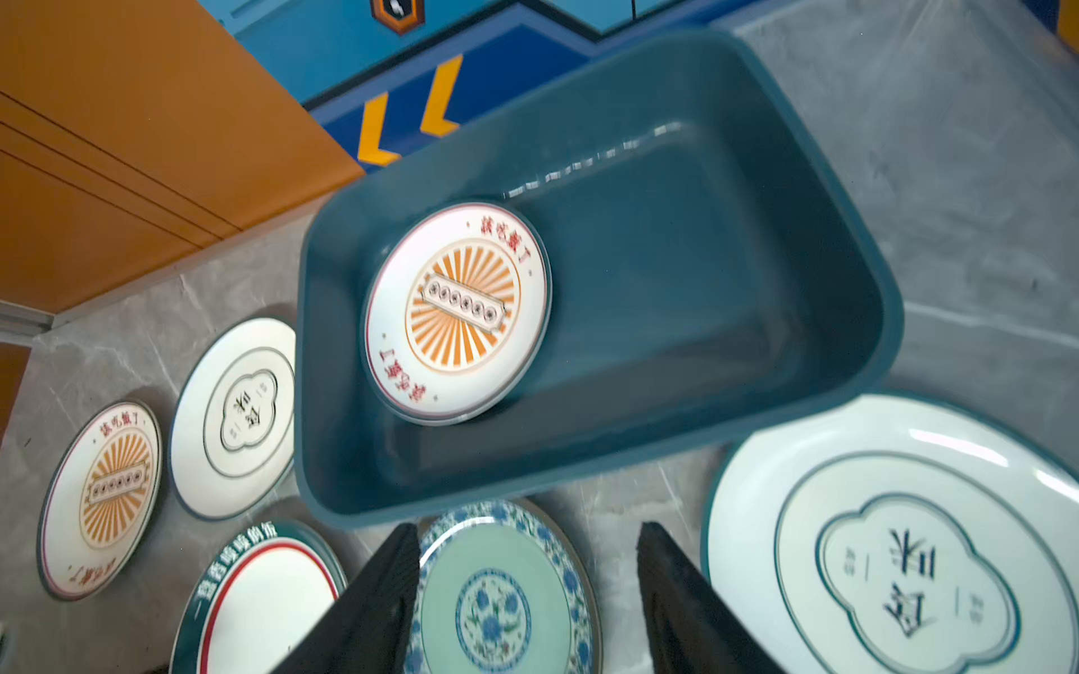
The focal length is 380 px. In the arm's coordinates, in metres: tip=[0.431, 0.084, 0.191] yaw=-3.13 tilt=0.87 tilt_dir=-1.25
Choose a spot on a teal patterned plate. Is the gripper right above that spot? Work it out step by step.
Teal patterned plate: pixel (497, 607)
Spot straight below the gripper: (612, 499)
Gap right in the picture ≈ -0.080 m
Gap up in the picture ≈ -0.063 m
Picture right, in the arm's axes = (cos(yaw), sin(yaw)) = (cos(-3.13), sin(-3.13)) = (-1.000, -0.012)
Picture up, in the arm's axes = (-sin(yaw), cos(yaw)) = (0.012, -1.000)
Move = gap right × picture right + gap up × picture up = -0.080 × (-1.000, -0.012) + (-0.063) × (0.012, -1.000) = (0.079, 0.064) m
New position = tip + move = (0.431, 0.084) + (0.079, 0.064) = (0.510, 0.148) m
Length of the move = √(0.079² + 0.064²) = 0.102 m
Lined up (within 0.02 m)? 0.102 ≥ 0.02, so no
